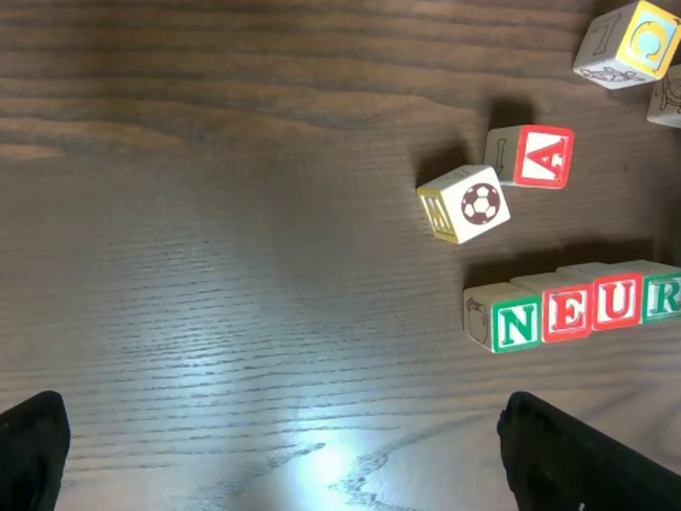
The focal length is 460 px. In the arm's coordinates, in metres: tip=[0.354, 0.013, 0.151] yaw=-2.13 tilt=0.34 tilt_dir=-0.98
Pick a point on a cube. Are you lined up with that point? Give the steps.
Cube: pixel (632, 41)
Spot straight below the gripper: (235, 275)
Error right in the image ≈ 0.195 m
Error up in the image ≈ 0.122 m
Image right, in the arm's axes = (cos(yaw), sin(yaw)) = (cos(-2.13), sin(-2.13)) = (-0.531, -0.848)
Image up, in the arm's axes = (-sin(yaw), cos(yaw)) = (0.848, -0.531)
Move = error right × image right + error up × image up = 0.195 × (-0.531, -0.848) + 0.122 × (0.848, -0.531) = (0.000, -0.230) m
Target = tip + move = (0.354, 0.013) + (0.000, -0.230) = (0.354, -0.217) m
Length of the move = √(0.000² + (-0.230)²) = 0.230 m
Lined up (within 0.02 m)? 0.230 ≥ 0.02, so no
